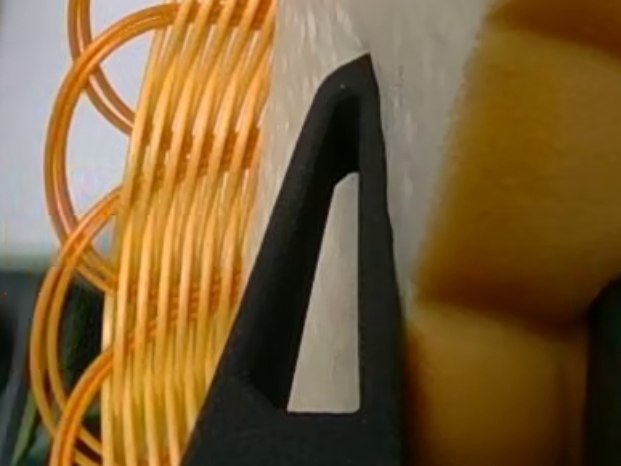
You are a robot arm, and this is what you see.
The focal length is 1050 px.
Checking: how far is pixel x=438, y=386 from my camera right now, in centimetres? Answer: 9.4 cm
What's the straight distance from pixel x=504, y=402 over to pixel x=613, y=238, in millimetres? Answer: 18 mm
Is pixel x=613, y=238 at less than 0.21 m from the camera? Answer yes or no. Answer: yes
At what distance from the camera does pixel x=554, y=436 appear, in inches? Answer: 3.8 in
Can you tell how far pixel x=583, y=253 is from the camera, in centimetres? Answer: 8.9 cm
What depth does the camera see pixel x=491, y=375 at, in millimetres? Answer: 94 mm
